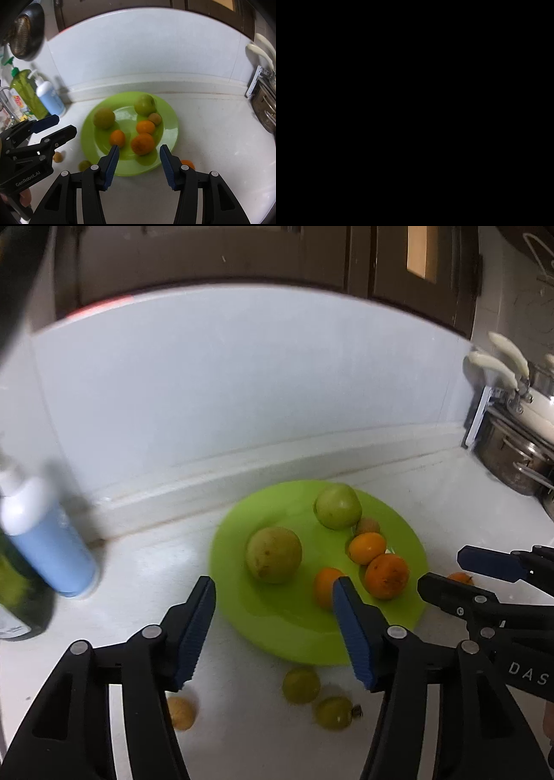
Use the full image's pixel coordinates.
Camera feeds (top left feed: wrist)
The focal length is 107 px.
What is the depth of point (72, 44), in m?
0.192
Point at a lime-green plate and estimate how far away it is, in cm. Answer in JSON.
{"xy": [172, 120], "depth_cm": 22.2}
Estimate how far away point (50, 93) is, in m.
0.227
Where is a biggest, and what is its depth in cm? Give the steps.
Position in the image: (142, 144)
Opposite edges: (132, 149), (153, 138)
Span in pixels = sqrt((153 - 132)^2 + (149 - 138)^2) = 24 px
Actual span ≈ 4.0 cm
Depth = focal length * actual span / span in pixels = 107 * 4.0 / 24 = 17.8 cm
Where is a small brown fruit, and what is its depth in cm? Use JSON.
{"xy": [154, 119], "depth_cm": 21.9}
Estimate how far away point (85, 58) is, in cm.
23.4
